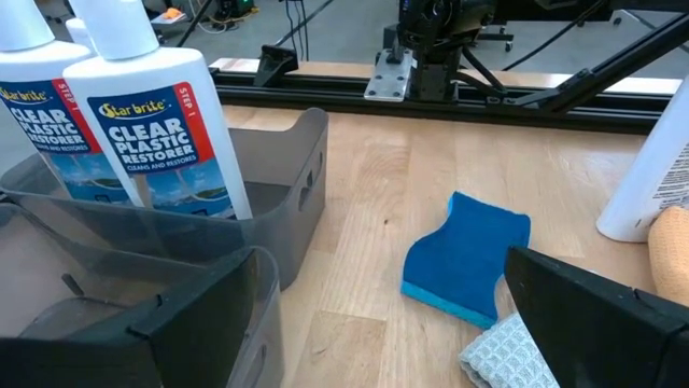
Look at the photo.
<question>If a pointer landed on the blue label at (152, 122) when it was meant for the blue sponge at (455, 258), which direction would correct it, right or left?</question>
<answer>right</answer>
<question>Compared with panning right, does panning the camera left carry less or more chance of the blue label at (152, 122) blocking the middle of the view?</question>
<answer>more</answer>
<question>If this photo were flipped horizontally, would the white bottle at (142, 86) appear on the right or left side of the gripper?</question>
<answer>right</answer>
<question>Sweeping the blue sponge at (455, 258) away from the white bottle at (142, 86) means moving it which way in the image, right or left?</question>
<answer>right</answer>
